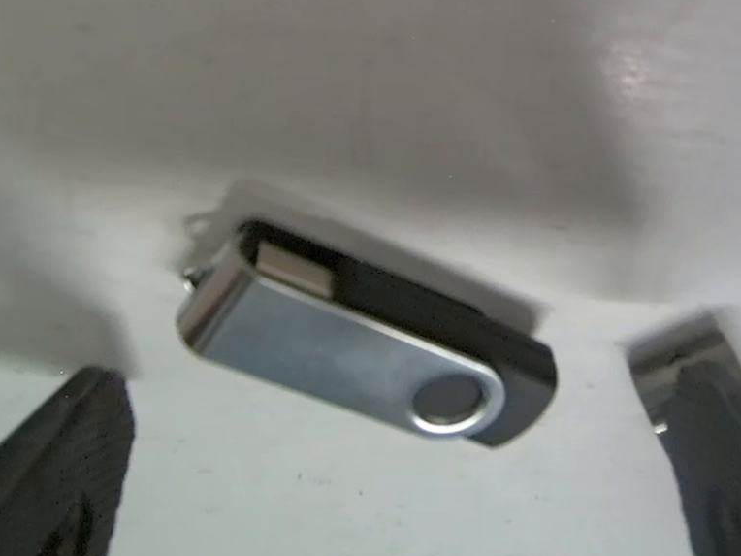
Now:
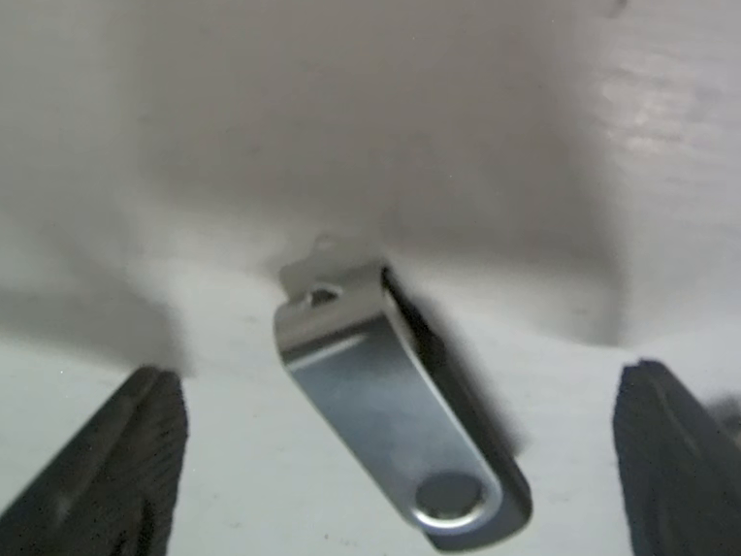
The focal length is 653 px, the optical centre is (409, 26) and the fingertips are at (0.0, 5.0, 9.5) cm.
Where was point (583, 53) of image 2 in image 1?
out of view
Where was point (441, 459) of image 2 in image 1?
[421, 373]
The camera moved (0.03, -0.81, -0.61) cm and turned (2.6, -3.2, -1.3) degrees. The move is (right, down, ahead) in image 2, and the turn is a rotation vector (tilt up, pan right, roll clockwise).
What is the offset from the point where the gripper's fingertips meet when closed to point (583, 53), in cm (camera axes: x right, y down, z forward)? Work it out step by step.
In image 1: out of view, so can't triangulate
Estimated depth ≈ 8.0 cm
Right of the camera = (x - centre x) · depth / focal length = (583 - 409) · 8.0 / 653 = 2.1 cm
Down from the camera = (y - centre y) · depth / focal length = (53 - 26) · 8.0 / 653 = 0.3 cm
From the fingertips = (right, down, depth) - fingertips = (2.1, 0.3, 8.0) - (0.0, 5.0, 9.5) = (2.1, -4.7, -1.5) cm
Between the fingers? no
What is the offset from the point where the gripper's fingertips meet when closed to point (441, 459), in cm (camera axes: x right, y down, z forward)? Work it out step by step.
In image 1: (421, 373)
Lens distortion: small, but non-square pixels can throw off triangulation
Estimated depth ≈ 9.8 cm
Right of the camera ≈ 0.5 cm
Down from the camera ≈ 6.1 cm
From the fingertips = (right, down, depth) - fingertips = (0.5, 6.1, 9.8) - (0.0, 5.0, 9.5) = (0.5, 1.1, 0.3) cm
Between the fingers? maybe
